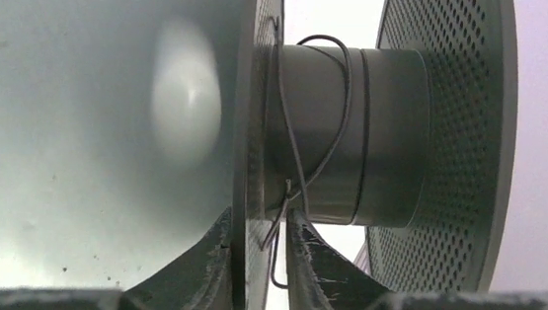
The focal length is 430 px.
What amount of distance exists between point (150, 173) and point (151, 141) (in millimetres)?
14

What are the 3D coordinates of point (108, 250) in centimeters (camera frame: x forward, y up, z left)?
(16.7, -3.8, 6.6)

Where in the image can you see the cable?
[348,93]

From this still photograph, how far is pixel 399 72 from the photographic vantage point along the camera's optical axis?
0.600ft

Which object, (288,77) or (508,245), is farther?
(508,245)

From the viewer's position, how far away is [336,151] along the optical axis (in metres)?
0.179

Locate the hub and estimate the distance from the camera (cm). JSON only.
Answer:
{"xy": [385, 137], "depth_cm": 17.8}

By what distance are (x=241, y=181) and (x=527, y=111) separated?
68.5cm

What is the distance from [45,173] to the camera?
0.136m

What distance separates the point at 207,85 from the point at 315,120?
0.068 metres

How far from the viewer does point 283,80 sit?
0.178m

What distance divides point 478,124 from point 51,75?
0.138 m

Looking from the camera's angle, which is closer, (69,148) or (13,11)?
(13,11)

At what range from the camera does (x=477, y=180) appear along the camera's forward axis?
0.137m

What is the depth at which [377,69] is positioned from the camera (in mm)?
184

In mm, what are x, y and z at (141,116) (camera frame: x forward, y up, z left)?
(175, 16, 55)

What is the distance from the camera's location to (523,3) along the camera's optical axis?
0.631 meters

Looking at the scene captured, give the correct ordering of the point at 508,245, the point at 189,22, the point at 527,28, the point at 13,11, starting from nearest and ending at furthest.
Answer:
the point at 13,11 → the point at 189,22 → the point at 527,28 → the point at 508,245

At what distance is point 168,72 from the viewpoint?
0.187 metres
